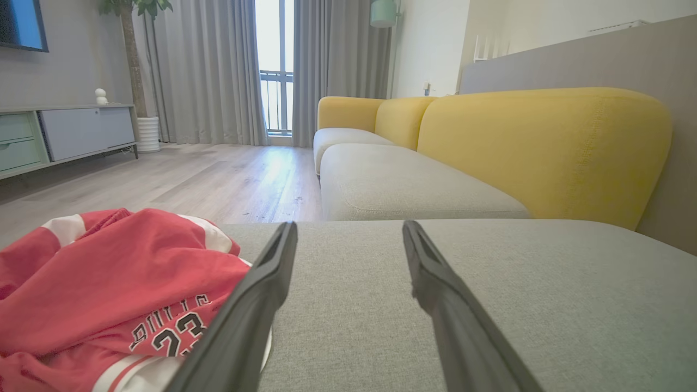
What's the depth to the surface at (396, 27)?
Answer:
322.6 cm
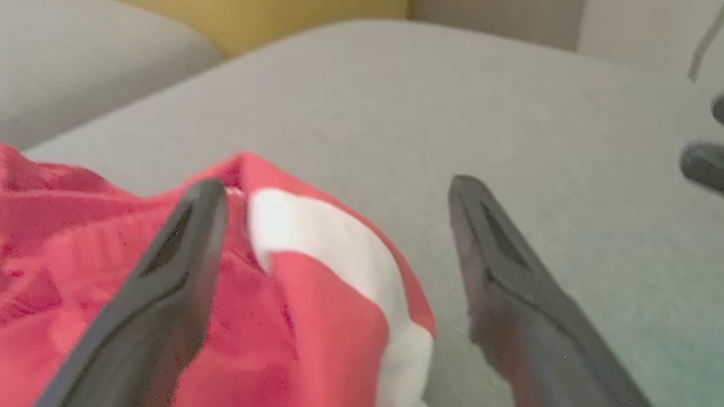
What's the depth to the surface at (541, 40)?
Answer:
84.3 cm
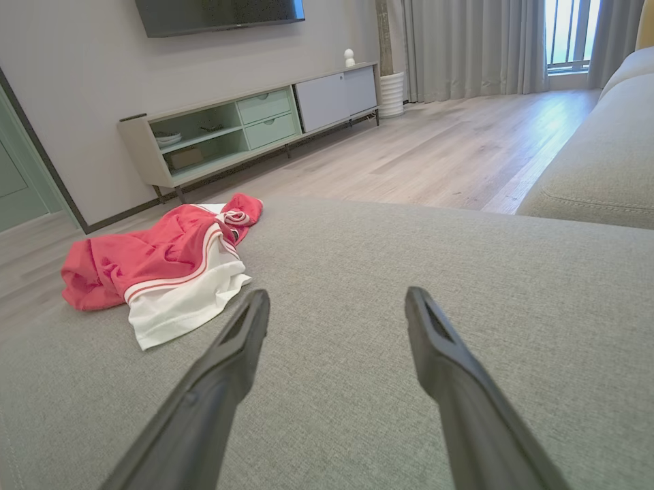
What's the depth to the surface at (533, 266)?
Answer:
26.3 cm
